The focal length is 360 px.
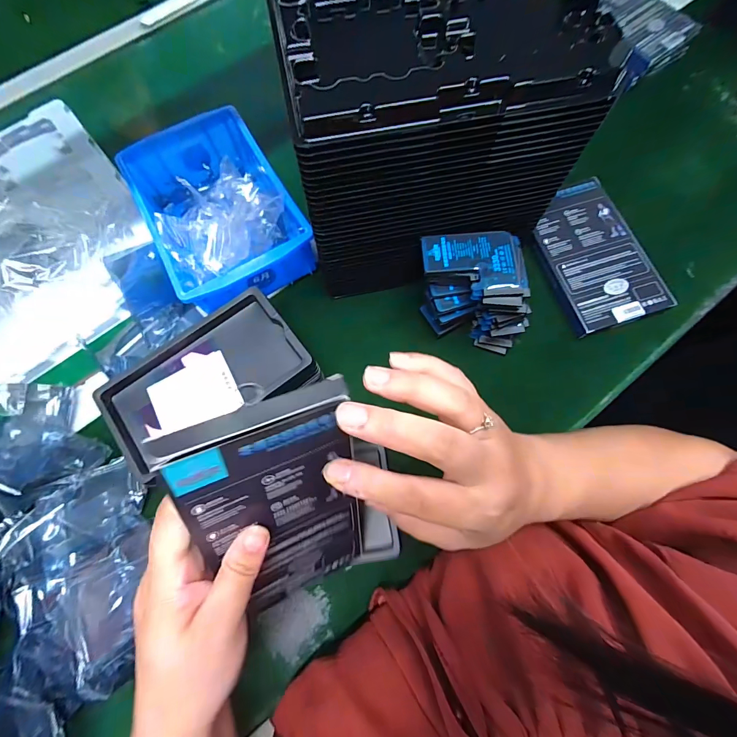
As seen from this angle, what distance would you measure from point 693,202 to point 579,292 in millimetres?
224

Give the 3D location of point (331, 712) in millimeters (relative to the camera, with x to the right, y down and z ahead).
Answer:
(-22, 199, 208)

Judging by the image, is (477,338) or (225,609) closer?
(225,609)

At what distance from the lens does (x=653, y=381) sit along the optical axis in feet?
3.190

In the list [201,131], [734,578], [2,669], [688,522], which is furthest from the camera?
[201,131]

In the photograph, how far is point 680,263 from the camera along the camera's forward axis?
1.271ft

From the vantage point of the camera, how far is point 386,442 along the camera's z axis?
0.153 metres

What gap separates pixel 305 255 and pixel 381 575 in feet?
0.968

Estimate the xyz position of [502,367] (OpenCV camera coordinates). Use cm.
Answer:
(13.2, -0.1, 35.4)

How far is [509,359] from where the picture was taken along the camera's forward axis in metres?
0.354

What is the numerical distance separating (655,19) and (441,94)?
1.532 feet

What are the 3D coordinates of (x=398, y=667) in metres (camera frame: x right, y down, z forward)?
(0.018, 0.184, 0.221)

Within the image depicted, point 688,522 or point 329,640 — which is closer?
point 688,522

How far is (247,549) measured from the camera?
0.196 metres

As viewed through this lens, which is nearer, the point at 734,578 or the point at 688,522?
the point at 734,578

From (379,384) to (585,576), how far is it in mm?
178

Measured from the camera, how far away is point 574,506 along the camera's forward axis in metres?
0.232

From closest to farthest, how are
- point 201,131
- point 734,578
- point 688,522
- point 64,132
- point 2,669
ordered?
point 734,578 < point 688,522 < point 2,669 < point 201,131 < point 64,132

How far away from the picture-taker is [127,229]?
404 mm

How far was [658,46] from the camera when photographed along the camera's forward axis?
42.6 centimetres

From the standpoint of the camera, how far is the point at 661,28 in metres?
0.434

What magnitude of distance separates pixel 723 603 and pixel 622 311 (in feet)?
0.831

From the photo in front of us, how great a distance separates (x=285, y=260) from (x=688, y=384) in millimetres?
996
